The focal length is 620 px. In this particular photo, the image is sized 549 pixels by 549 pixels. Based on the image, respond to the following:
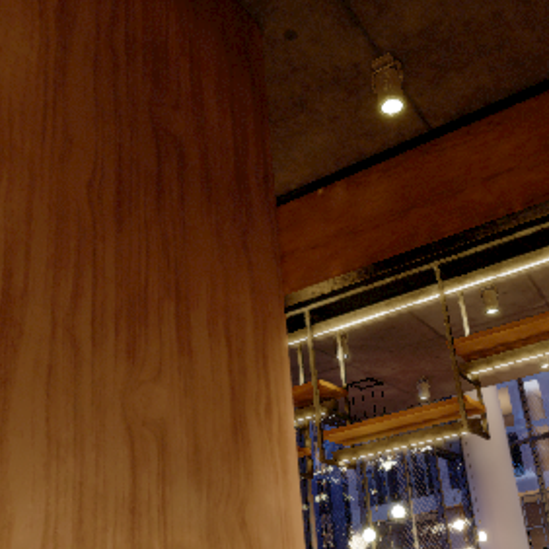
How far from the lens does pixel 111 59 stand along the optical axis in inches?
104

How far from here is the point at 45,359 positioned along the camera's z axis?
1890 millimetres

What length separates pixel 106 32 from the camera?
2672mm

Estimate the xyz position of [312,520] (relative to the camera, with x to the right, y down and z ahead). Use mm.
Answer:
(622, 3946, 9550)

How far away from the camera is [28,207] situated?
2050mm

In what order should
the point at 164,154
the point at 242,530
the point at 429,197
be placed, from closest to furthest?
the point at 242,530, the point at 164,154, the point at 429,197

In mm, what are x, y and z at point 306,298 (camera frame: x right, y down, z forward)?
(276, 208, 4811)

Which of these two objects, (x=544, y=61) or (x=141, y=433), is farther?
(x=544, y=61)

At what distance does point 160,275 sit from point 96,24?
98 cm

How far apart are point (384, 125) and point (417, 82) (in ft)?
1.45

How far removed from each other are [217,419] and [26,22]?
1455 millimetres

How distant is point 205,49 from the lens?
10.7 ft

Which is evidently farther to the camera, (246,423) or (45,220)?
(246,423)

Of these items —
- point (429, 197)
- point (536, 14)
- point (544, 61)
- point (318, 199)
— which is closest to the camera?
point (536, 14)

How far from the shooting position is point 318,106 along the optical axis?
447 cm

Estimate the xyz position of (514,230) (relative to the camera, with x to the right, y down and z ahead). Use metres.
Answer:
(1.62, -0.29, 4.04)

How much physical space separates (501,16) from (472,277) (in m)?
1.66

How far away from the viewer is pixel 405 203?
15.2 feet

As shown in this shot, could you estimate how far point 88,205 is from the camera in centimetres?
225

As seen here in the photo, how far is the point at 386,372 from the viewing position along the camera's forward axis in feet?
31.3

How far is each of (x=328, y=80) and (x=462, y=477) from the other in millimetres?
14415

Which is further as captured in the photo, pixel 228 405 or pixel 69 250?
pixel 228 405

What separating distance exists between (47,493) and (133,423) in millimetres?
372
